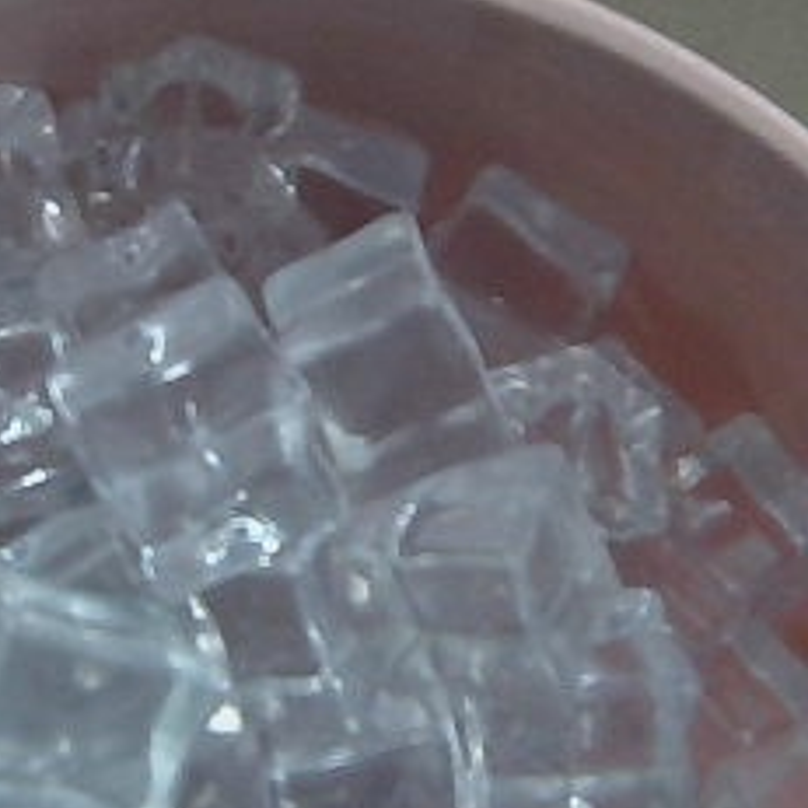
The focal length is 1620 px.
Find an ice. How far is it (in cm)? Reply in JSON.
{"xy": [529, 271], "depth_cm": 20.5}
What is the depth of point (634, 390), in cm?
19.5
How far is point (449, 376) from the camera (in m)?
0.181
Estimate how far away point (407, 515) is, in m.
0.178
